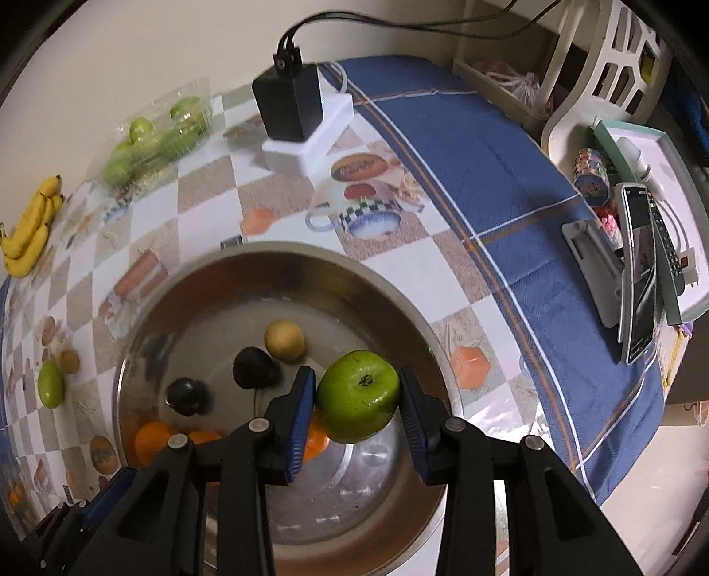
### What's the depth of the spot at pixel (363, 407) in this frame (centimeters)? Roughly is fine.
10

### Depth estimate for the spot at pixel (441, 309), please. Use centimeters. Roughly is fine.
18

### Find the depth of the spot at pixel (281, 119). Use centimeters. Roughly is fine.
17

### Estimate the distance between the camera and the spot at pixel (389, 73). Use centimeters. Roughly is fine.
30

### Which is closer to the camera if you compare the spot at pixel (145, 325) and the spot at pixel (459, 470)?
spot at pixel (459, 470)

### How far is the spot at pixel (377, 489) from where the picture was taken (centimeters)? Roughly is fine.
14

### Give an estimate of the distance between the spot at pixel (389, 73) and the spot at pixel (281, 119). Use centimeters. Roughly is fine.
26

